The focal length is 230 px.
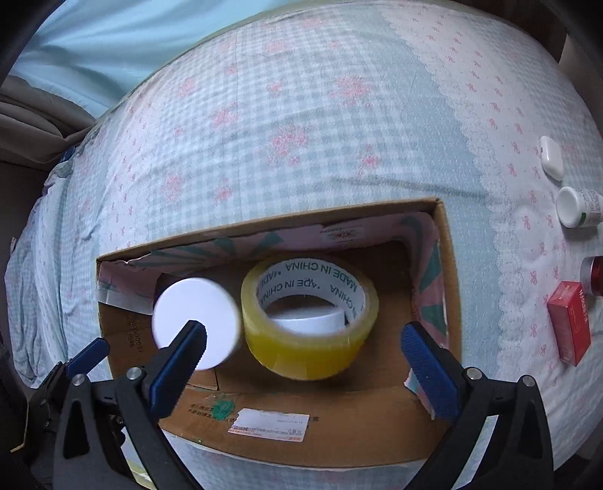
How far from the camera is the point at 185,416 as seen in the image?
16.5 cm

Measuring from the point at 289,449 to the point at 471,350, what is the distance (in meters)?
0.192

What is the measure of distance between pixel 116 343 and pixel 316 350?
228 millimetres

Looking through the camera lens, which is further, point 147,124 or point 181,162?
point 147,124

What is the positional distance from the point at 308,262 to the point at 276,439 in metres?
0.146

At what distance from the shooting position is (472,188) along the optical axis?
178 millimetres

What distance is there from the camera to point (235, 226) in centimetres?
13.2

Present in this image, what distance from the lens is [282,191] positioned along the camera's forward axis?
22.9cm

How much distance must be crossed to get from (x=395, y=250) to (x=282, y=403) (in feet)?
0.574

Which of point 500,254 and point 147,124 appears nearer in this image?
point 500,254

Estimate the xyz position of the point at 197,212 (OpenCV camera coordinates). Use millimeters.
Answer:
(-126, -56, 256)

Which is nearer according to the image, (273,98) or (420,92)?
(420,92)

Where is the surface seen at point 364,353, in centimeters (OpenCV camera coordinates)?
(5.8, 8.9, 19.6)

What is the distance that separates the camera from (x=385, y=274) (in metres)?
0.197

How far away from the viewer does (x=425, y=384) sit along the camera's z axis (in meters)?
0.081

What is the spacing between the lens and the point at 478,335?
0.172 metres

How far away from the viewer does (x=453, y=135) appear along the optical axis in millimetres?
183

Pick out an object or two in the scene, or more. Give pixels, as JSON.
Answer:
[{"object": "white bottle", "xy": [577, 207]}, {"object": "tape", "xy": [310, 320]}, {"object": "white earbud case", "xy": [551, 158]}, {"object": "red-lidded tin", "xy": [594, 275]}, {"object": "red carton", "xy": [570, 322]}]
